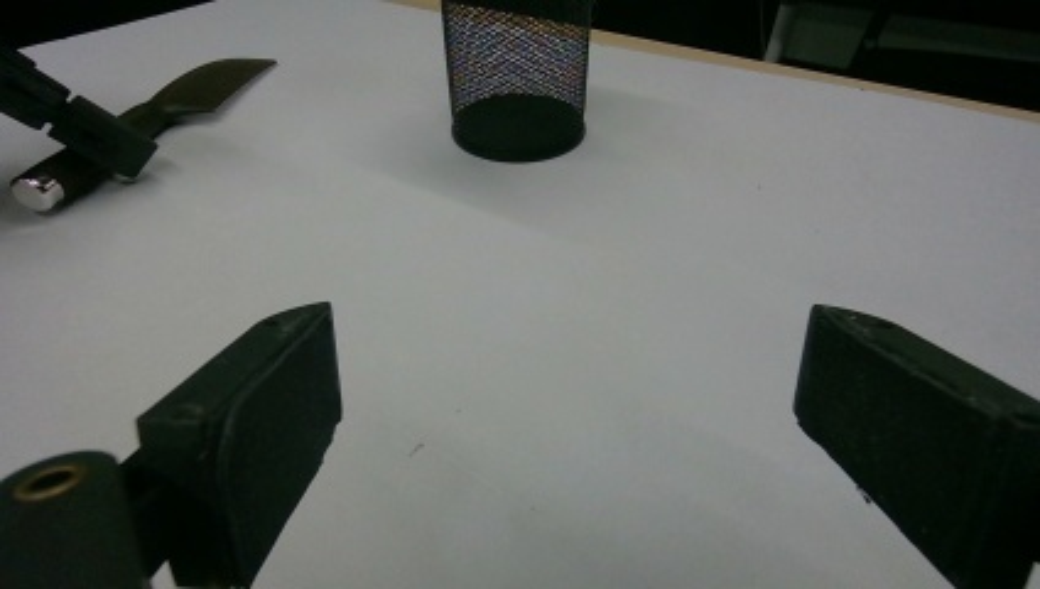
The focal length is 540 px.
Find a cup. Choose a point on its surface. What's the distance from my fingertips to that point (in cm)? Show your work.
Where the fingertips would meet: at (561, 324), depth ~ 11.2 cm
Cup: at (513, 40), depth ~ 26.1 cm
Forward = object depth - fingertip depth = 26.1 - 11.2 = 14.9 cm
Right of the fingertips ~ -1.1 cm
Down from the fingertips ~ -13.1 cm
Straight-line distance = sqrt(forward**2 + right**2 + down**2) = sqrt(14.9**2 + (-1.1)**2 + (-13.1)**2) = 19.9 cm
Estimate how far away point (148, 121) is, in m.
0.325
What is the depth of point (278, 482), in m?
0.071
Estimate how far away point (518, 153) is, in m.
0.302
